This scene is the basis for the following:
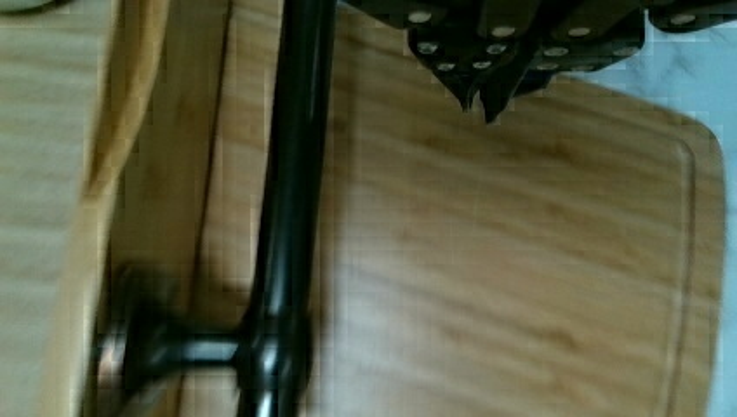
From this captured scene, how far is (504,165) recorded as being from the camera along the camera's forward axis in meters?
0.28

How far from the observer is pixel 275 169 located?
20.4 centimetres

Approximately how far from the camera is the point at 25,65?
10.43 inches

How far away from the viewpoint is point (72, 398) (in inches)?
6.16

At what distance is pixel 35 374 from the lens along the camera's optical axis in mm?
236

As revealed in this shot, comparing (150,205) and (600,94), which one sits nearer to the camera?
(150,205)

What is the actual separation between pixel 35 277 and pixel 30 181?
4.6cm

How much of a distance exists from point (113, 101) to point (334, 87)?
0.413 feet

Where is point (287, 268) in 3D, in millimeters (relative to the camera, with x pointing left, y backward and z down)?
(33, -196, 24)

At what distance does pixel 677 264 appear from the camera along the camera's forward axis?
272 mm

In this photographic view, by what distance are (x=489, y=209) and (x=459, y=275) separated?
0.04 metres

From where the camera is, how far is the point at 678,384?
0.854ft

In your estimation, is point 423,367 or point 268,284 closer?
point 268,284

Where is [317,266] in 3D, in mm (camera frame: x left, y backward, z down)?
(30, -267, 32)

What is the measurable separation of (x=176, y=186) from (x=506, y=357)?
0.564 feet

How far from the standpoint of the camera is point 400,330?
0.26 metres

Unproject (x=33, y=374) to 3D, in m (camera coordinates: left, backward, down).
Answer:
(0.151, -0.236, 0.076)

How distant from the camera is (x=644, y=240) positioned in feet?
0.90

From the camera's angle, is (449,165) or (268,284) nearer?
(268,284)

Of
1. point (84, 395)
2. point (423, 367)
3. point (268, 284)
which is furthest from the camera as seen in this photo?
point (423, 367)

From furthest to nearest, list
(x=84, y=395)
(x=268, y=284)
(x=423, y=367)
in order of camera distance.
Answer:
(x=423, y=367) → (x=268, y=284) → (x=84, y=395)

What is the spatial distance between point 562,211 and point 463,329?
0.260 feet
